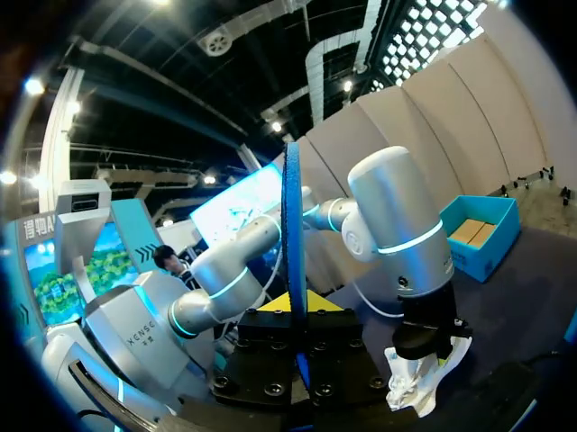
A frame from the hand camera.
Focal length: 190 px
is the point at (x=431, y=119) behind the point at (x=265, y=72) depth-wise
Answer yes or no.
Answer:
No.
Any idea how far the point at (x=370, y=168) is from the point at (x=336, y=292)?
Answer:
94 cm.
How far is the point at (x=301, y=100) from where the picture was taken?
Answer:
545 cm.
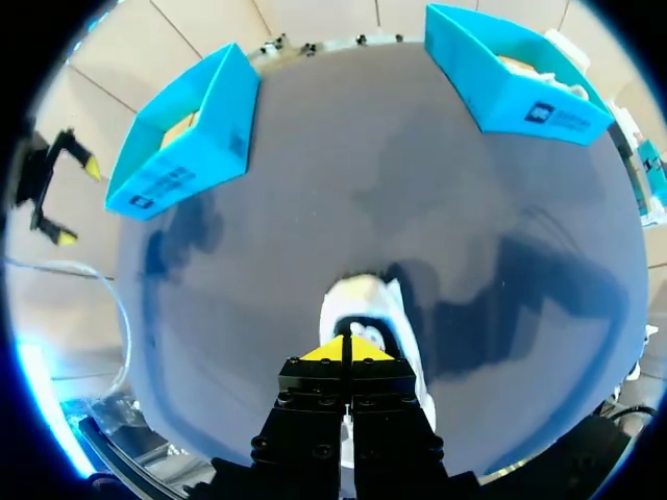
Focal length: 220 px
is the point at (x=475, y=220) behind the point at (x=355, y=359) depth-wise
Answer yes or no.
Answer:
Yes.
Any idea how far the point at (x=445, y=296) is from the point at (x=355, y=359)?
Answer:
21 cm.
How far is the point at (x=537, y=258) from where the picture was taken?
Answer:
24 cm.
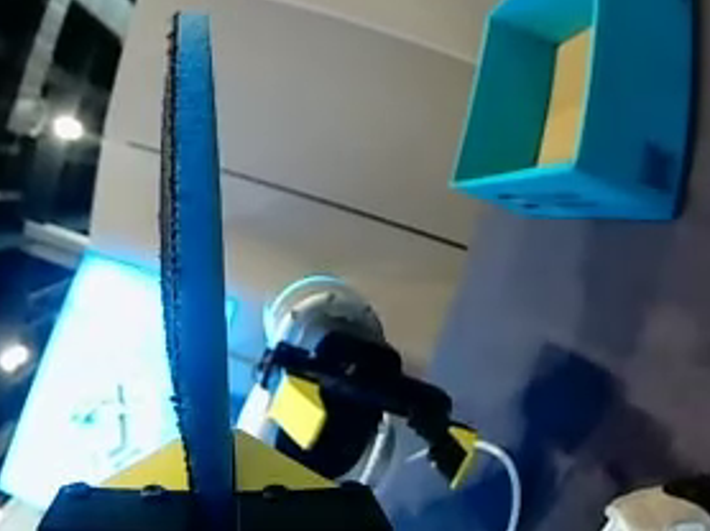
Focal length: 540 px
is the point at (x=11, y=361) behind the point at (x=621, y=305) depth-wise
Answer yes or no.
Answer:
Yes.
Any idea how far the point at (x=72, y=93) is from the point at (x=47, y=108)?
Answer:
42 cm.
How far is the point at (x=72, y=93) from where the picture was taken?
Answer:
558 cm.
